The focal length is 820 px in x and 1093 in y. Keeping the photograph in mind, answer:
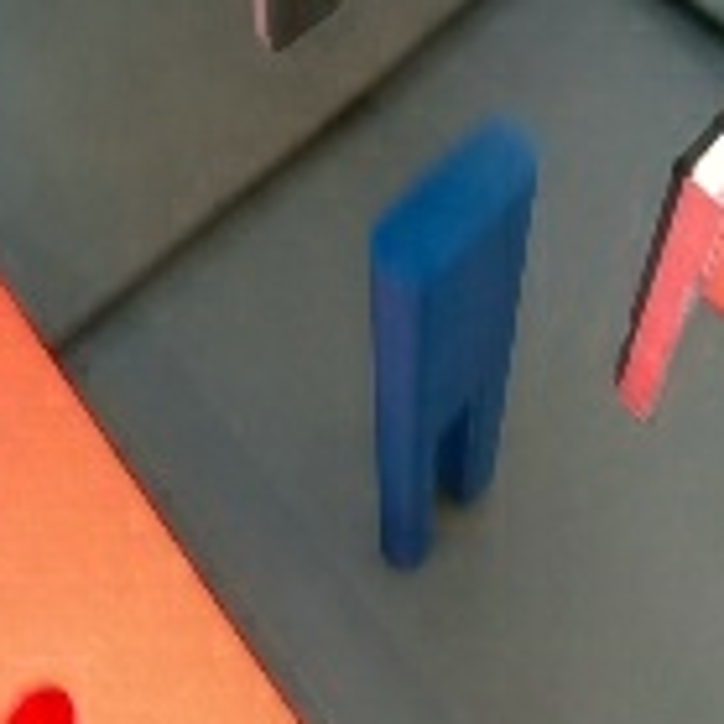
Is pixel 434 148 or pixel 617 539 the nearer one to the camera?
pixel 617 539

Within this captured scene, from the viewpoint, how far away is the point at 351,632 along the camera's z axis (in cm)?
22.8

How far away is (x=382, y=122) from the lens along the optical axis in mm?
313

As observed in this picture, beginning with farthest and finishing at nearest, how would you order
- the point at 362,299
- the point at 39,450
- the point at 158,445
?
1. the point at 362,299
2. the point at 158,445
3. the point at 39,450

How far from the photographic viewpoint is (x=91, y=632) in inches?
7.05

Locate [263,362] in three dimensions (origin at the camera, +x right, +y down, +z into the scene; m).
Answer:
(-0.032, 0.000, 0.268)

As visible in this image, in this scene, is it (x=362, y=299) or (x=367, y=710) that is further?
(x=362, y=299)

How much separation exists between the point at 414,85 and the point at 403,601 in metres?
0.161

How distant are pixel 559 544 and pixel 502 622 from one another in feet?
0.082

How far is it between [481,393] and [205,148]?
0.129 m

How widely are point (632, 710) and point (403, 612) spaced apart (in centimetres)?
6.4

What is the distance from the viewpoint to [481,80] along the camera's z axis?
32.1 cm

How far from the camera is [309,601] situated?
233 mm

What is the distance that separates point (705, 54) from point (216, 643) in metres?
0.266

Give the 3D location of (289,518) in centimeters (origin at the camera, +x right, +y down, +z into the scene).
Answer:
(-2.1, 3.4, 24.4)

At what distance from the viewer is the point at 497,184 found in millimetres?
162

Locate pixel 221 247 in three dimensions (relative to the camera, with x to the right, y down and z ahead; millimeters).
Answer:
(-49, -30, 290)

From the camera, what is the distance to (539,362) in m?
0.263

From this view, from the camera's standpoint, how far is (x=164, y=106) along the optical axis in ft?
0.901

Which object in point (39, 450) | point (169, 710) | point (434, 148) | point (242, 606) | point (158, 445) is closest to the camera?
point (169, 710)

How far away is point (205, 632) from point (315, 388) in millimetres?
95

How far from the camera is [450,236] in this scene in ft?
0.512

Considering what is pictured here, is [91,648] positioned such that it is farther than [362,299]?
No
